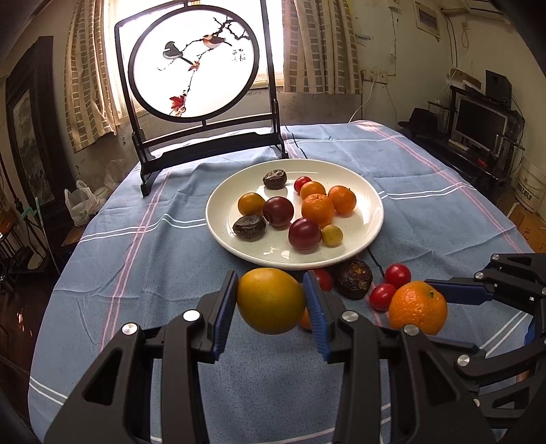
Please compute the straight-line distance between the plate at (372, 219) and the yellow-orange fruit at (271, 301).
219 millimeters

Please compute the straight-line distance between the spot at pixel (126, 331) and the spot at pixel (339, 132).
723 millimeters

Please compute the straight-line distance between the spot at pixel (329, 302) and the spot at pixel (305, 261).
150 millimeters

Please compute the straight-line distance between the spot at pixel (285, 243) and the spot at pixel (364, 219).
119 millimeters

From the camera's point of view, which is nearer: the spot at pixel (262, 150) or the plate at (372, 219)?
the plate at (372, 219)

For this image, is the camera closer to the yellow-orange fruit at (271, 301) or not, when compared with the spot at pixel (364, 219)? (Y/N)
Y

